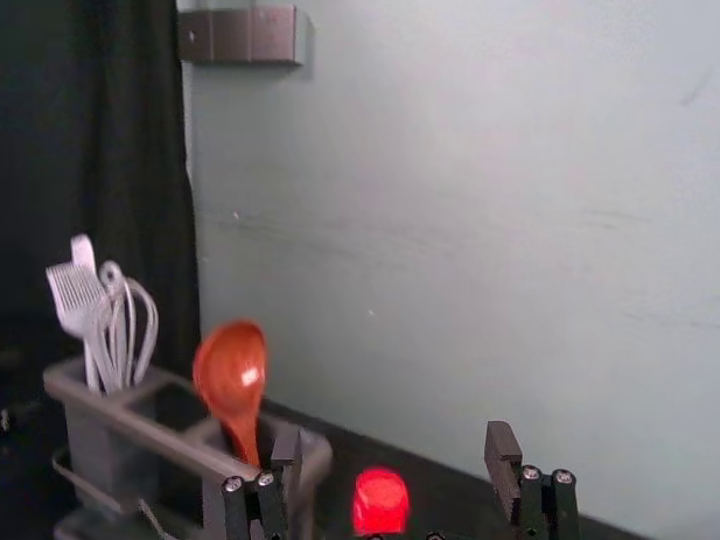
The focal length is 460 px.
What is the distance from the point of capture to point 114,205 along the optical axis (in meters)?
0.912

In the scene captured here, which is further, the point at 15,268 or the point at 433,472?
the point at 15,268

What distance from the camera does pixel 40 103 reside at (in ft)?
2.526

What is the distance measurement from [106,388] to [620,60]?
72.1 cm

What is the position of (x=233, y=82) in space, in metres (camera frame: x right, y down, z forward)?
(-0.245, -0.366, 0.890)

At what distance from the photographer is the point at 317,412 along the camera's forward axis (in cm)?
99.5

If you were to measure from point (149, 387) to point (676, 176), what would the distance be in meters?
0.690

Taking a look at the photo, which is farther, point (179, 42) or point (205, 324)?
point (205, 324)

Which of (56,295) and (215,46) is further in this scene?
(215,46)

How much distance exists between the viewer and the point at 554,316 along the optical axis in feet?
2.425

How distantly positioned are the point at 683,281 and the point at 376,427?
602mm

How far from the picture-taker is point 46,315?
854 millimetres

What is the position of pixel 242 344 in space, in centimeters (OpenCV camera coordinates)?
(-8.3, 5.3, 32.6)

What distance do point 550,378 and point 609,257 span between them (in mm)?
225

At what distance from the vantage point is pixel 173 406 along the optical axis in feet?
1.151

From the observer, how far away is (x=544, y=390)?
775 millimetres

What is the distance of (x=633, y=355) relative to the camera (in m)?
0.702
